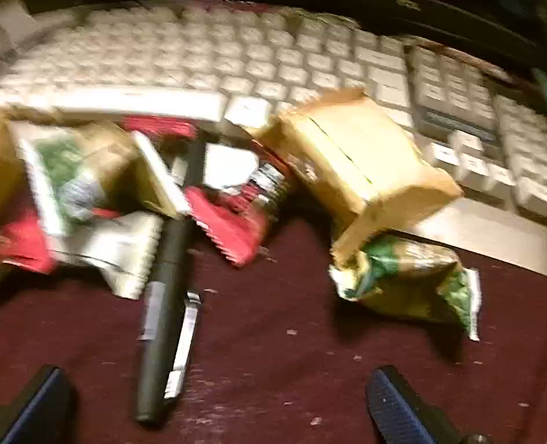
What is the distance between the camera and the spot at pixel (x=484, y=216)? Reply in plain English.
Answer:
164 mm from the camera.
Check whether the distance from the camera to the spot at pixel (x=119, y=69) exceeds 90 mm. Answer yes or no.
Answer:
yes
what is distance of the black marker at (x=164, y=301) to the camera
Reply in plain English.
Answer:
Roughly 111 mm.
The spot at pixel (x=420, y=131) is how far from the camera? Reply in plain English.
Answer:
Around 189 mm.
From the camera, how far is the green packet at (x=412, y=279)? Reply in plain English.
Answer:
I'd say 109 mm.
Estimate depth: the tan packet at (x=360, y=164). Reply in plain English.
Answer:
The camera is 121 mm from the tan packet at (x=360, y=164).
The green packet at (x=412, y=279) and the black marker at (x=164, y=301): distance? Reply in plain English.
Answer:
approx 82 mm
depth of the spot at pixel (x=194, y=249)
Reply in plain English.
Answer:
It's about 136 mm away.
